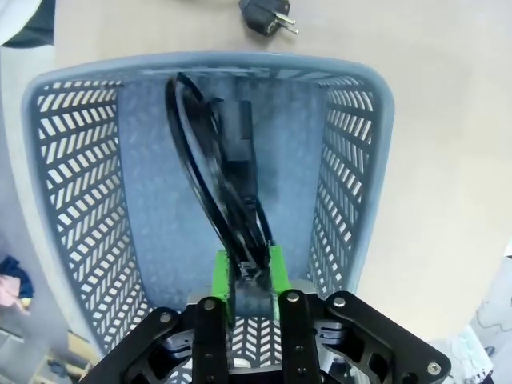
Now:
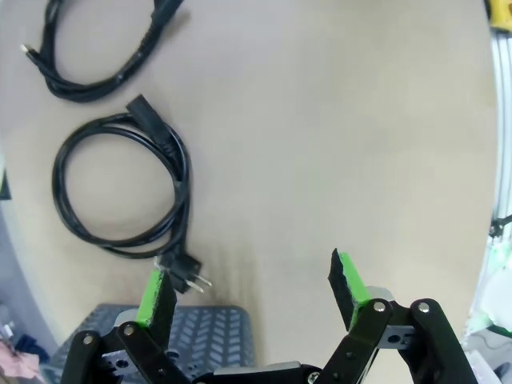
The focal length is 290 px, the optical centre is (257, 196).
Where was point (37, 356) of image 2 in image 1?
[18, 279]
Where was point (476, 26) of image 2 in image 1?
out of view
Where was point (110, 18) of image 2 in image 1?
out of view
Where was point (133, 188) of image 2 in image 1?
out of view
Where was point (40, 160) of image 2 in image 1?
out of view
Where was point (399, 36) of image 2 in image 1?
out of view
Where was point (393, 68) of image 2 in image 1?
out of view
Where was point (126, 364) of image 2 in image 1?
on the gripper
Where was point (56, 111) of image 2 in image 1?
out of view
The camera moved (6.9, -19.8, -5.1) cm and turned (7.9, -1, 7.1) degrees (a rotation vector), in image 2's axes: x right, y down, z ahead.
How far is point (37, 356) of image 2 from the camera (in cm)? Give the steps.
In image 1: (18, 279)
Lens distortion: too large to triangulate
Estimated depth ≈ 150.2 cm
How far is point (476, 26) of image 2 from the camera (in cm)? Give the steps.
In image 1: out of view, so can't triangulate
Estimated depth ≈ 21.6 cm
